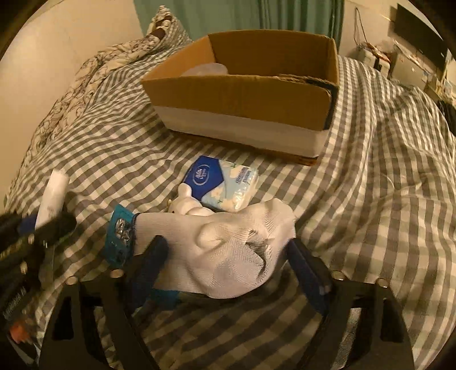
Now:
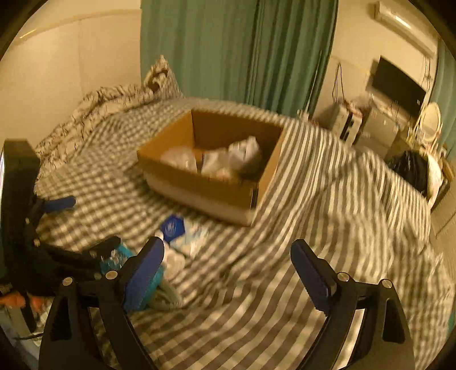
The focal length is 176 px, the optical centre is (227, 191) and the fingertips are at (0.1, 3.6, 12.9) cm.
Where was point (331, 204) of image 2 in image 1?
[403, 136]
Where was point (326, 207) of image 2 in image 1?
[399, 139]
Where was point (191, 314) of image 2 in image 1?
[248, 313]
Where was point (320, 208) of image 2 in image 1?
[393, 139]
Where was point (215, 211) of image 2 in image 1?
[266, 140]
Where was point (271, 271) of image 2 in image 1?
[364, 226]
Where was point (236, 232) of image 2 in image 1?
[299, 172]
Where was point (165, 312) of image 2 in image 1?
[206, 309]
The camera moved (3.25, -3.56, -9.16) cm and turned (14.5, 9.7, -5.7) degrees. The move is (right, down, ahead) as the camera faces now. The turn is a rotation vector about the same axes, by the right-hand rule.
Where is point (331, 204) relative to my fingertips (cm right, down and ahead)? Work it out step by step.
Same point in image 1: (403, 136)
Lens distortion: too large to triangulate
Depth ≈ 28.8 cm
Right of the camera ≈ 19.4 cm
Down from the camera ≈ 2.5 cm
From the fingertips = (right, down, depth) − fingertips = (19.4, 2.5, 28.8) − (0.1, 3.6, 12.9) = (19.3, -1.1, 15.9) cm
Would closing now pinch that exact spot? no
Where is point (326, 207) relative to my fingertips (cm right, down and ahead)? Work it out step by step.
Same point in image 1: (399, 139)
Lens distortion: too large to triangulate
Depth ≈ 28.4 cm
Right of the camera ≈ 17.9 cm
Down from the camera ≈ 3.0 cm
From the fingertips = (right, down, depth) − fingertips = (17.9, 3.0, 28.4) − (0.1, 3.6, 12.9) = (17.8, -0.6, 15.5) cm
Would closing now pinch that exact spot? no
